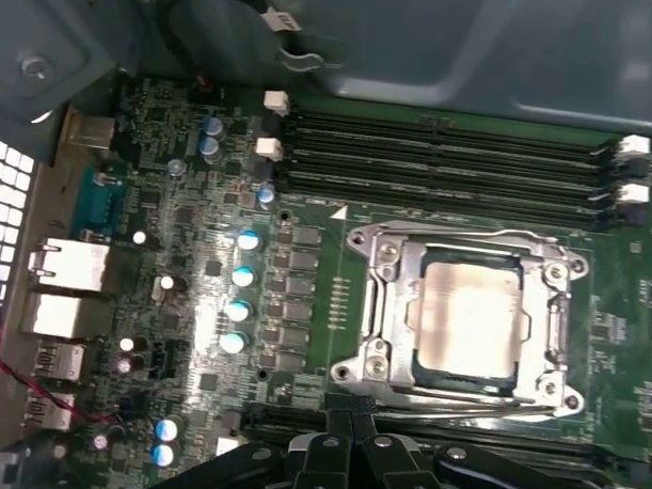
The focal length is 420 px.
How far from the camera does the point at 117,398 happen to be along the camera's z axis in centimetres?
15.6

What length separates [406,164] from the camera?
186mm

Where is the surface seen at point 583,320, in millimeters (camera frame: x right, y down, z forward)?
(109, 32, 177)

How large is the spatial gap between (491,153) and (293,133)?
0.087 metres

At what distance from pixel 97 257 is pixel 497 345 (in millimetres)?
156

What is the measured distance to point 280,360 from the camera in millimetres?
171

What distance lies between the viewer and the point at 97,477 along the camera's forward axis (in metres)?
0.165

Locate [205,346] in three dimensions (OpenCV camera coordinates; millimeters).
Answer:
(-50, 42, 174)

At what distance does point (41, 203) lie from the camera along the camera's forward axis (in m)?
0.150

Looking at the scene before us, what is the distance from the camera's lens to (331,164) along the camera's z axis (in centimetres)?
18.4

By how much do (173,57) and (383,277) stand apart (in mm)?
126

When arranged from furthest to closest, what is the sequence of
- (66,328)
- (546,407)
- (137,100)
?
(137,100) > (546,407) > (66,328)

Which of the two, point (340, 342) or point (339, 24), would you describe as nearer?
point (339, 24)

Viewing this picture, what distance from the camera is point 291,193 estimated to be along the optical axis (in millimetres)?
182

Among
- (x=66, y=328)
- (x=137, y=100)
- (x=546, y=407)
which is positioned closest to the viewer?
(x=66, y=328)

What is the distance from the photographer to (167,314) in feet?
0.577

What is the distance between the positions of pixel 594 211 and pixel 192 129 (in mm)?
180

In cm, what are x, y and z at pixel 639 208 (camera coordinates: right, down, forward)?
(12.6, -1.4, 16.9)

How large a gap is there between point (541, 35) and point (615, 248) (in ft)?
0.325

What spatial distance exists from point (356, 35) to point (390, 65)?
0.87 inches

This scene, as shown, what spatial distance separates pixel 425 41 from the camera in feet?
0.502

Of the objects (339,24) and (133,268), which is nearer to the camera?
(339,24)
